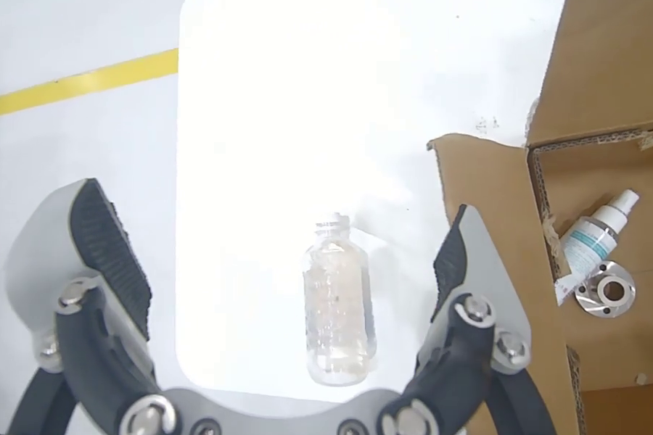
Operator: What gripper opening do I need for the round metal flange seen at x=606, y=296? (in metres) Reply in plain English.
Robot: The estimated width of the round metal flange seen at x=606, y=296 is 0.053 metres.
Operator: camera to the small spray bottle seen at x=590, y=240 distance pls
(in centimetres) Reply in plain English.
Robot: The small spray bottle seen at x=590, y=240 is at a depth of 31.4 centimetres.
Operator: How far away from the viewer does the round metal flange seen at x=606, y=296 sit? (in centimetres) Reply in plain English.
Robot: The distance between the lens and the round metal flange seen at x=606, y=296 is 32.0 centimetres.
